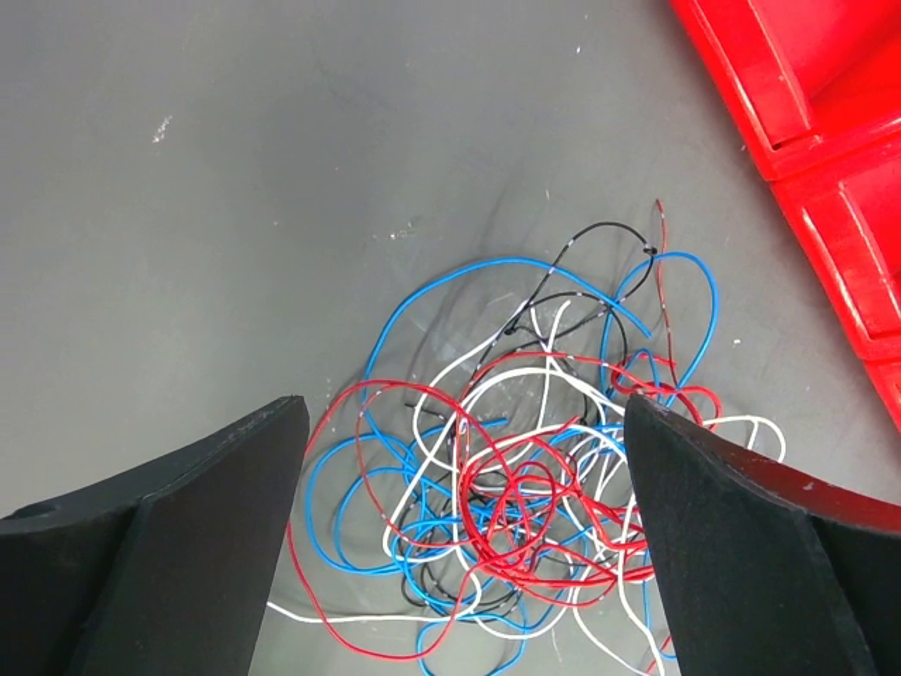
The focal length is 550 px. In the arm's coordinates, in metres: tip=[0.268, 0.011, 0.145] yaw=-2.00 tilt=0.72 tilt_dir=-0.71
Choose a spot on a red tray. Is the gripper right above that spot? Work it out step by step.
Red tray: at (839, 116)
Going straight down, the gripper lands at: (403, 331)
Offset right in the picture ≈ 0.206 m
Offset up in the picture ≈ 0.102 m
Picture right, in the arm's axes = (cos(yaw), sin(yaw)) = (cos(-2.00), sin(-2.00)) = (-0.416, -0.909)
Picture up, in the arm's axes = (-sin(yaw), cos(yaw)) = (0.909, -0.416)
Move = offset right · picture right + offset up · picture up = 0.206 · (-0.416, -0.909) + 0.102 · (0.909, -0.416) = (0.007, -0.230) m
Target = tip + move = (0.268, 0.011) + (0.007, -0.230) = (0.275, -0.219) m
Length of the move = √(0.007² + (-0.230)²) = 0.230 m
Lined up (within 0.02 m)? 0.230 ≥ 0.02, so no
